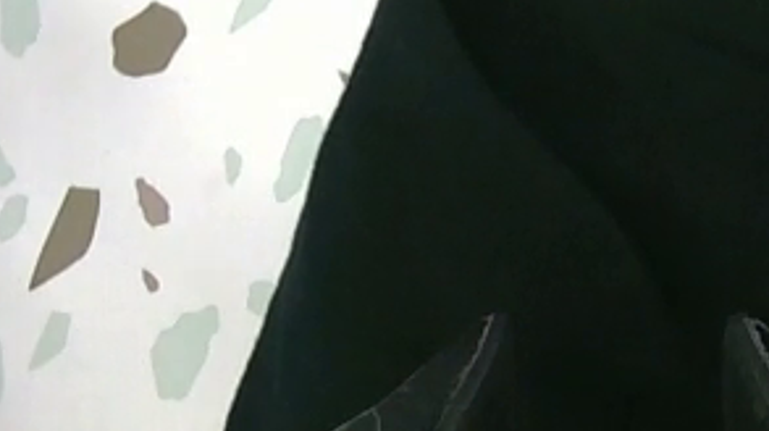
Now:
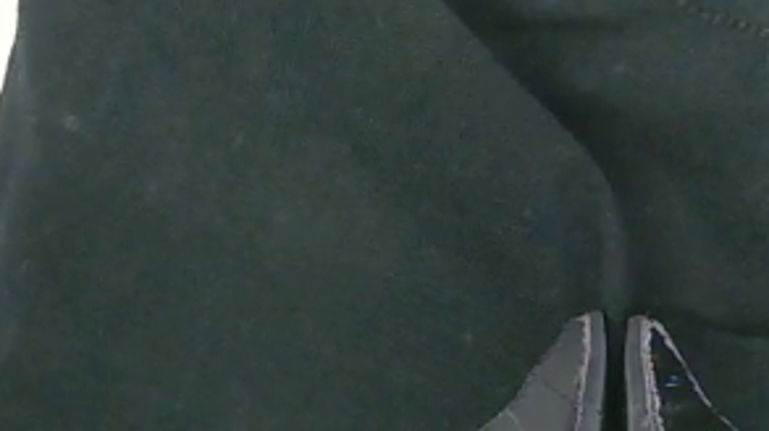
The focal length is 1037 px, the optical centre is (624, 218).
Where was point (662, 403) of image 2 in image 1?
on the gripper
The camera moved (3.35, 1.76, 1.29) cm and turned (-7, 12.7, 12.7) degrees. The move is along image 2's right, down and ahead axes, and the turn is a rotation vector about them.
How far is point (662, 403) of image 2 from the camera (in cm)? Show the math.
Match in image 1: it moves with the camera, so can't triangulate
Depth by eye ≈ 11.2 cm
